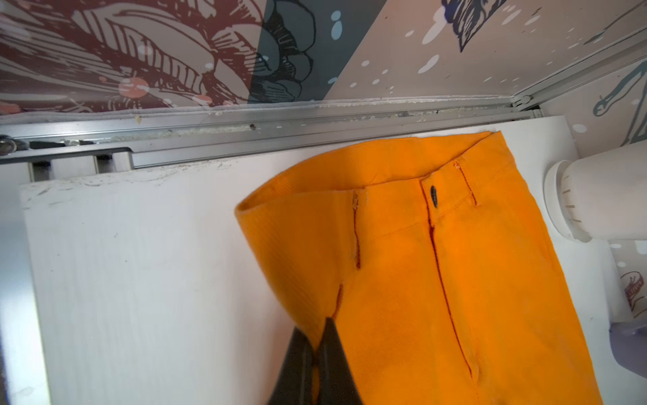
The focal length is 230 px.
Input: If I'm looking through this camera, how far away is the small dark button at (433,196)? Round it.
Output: ~22 centimetres
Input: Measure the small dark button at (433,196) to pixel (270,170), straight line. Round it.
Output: ~15 centimetres
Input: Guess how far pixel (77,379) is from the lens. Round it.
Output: ~11 centimetres
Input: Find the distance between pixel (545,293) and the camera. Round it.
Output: ~27 centimetres
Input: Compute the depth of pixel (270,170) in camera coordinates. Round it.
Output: ~17 centimetres
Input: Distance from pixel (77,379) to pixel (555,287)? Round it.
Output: ~45 centimetres
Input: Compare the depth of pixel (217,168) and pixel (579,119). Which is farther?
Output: Pixel (579,119)
